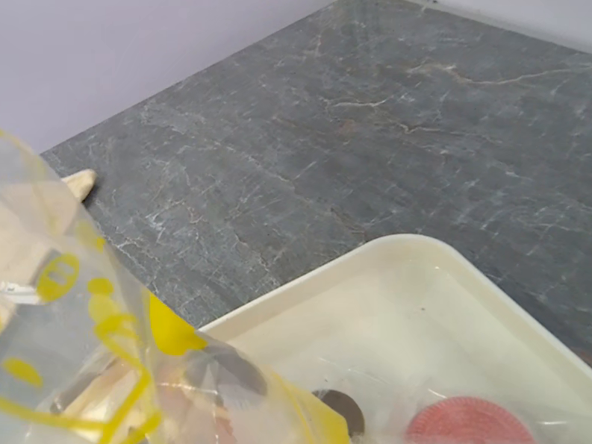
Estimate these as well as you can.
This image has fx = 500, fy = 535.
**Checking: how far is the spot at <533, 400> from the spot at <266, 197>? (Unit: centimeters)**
20.3 centimeters.

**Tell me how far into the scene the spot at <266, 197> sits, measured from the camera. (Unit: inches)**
14.4 inches.

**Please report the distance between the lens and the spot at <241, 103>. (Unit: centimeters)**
47.8 centimeters.

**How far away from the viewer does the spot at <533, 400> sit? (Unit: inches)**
8.5 inches.

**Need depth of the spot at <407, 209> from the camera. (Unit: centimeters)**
32.4 centimeters.

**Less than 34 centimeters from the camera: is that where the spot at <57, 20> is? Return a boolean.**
False

